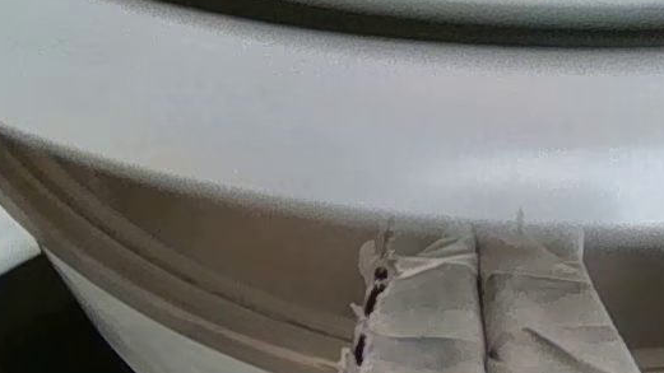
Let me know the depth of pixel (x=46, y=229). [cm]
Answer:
15.8 cm.
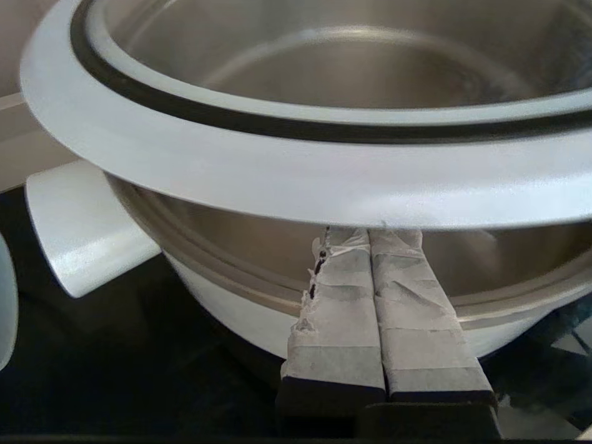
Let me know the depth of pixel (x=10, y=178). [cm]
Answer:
34.7 cm.
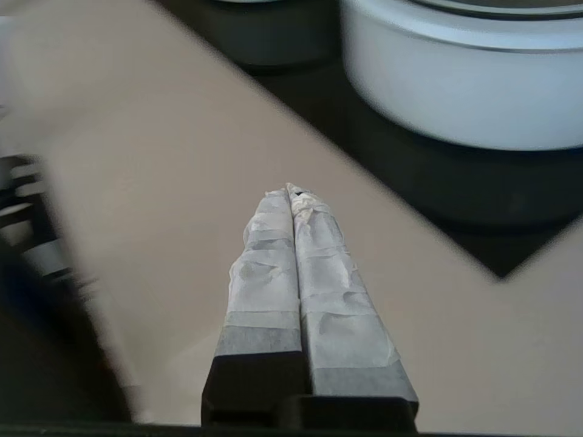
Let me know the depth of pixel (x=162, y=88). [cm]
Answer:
50.9 cm.
